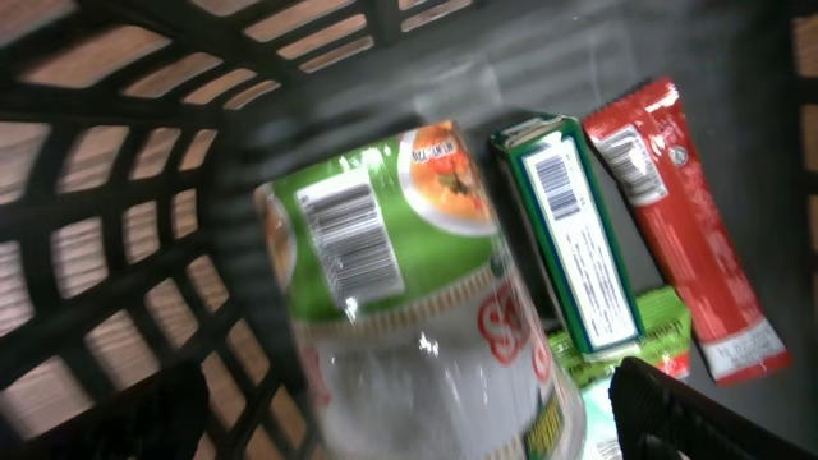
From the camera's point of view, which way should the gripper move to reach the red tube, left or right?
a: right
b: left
a
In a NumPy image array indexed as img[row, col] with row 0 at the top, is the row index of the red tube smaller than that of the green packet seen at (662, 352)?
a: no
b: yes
b
